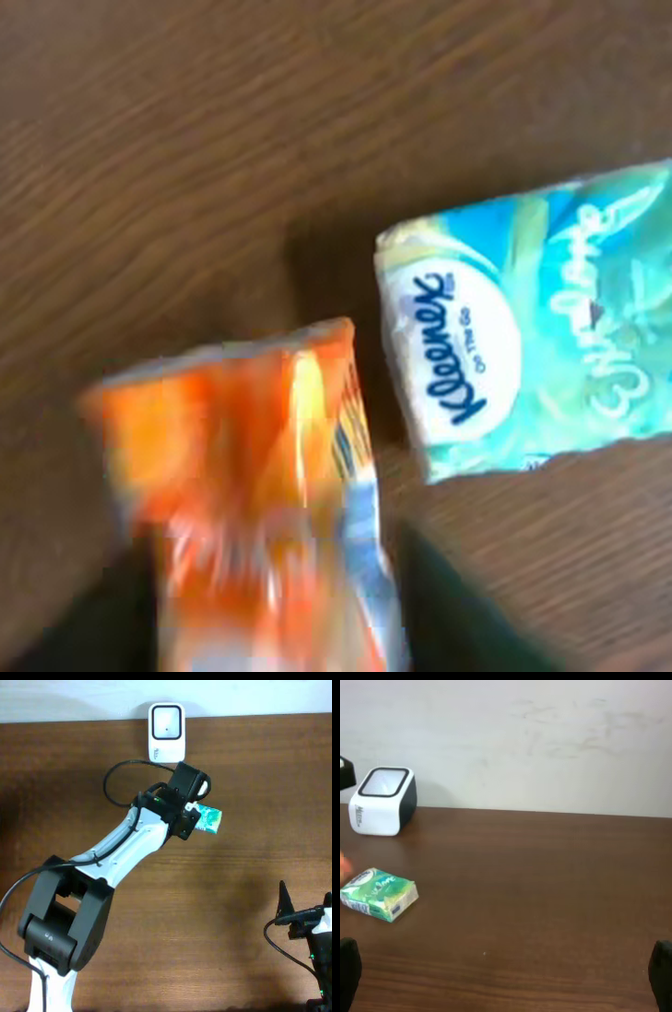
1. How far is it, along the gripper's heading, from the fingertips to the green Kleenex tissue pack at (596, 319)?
0.039 metres.
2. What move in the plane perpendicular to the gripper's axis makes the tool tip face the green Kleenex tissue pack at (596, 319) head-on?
0.063 metres right, 0.022 metres up.
